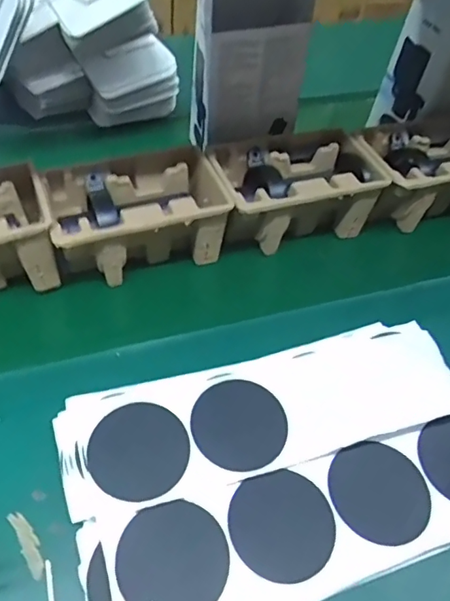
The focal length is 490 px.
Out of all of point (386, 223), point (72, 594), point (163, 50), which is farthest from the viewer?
point (163, 50)

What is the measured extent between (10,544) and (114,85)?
30.43 inches

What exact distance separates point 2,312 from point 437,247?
669 mm

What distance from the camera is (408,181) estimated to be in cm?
66.8

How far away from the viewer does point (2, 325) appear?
63.8 centimetres

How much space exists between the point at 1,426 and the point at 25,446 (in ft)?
0.12

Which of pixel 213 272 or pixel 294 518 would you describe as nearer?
pixel 294 518

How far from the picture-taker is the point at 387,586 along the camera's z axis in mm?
432

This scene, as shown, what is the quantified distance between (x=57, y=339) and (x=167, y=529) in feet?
1.10

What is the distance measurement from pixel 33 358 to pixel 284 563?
1.387 feet

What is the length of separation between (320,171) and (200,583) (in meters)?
0.57

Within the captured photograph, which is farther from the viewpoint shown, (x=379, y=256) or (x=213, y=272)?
(x=379, y=256)

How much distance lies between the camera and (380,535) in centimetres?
44.1

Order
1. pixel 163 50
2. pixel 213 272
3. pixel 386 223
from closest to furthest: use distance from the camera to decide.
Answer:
pixel 213 272 < pixel 386 223 < pixel 163 50

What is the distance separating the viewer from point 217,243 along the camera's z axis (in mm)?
676

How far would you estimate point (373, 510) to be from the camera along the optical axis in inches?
17.76

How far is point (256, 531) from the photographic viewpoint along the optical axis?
0.44 metres

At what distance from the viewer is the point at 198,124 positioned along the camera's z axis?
2.659 ft

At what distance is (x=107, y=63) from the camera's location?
0.88m

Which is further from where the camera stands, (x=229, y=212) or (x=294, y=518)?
(x=229, y=212)

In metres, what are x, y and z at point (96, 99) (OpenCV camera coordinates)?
(-0.236, -0.368, 0.893)

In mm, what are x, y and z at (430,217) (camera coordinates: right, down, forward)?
(319, -130, 779)

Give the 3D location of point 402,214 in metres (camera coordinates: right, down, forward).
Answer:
(0.265, -0.129, 0.747)
